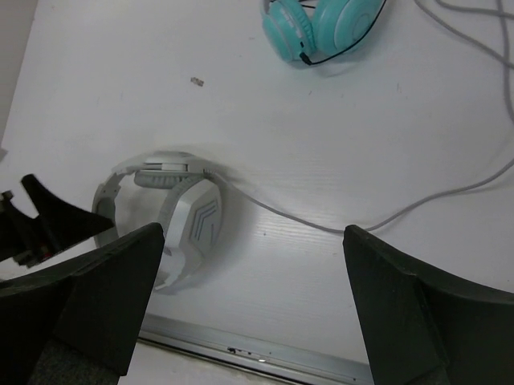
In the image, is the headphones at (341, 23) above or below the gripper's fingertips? above
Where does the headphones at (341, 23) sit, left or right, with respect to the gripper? right
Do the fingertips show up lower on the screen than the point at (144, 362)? no
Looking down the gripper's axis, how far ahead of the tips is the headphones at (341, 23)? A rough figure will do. 32 cm
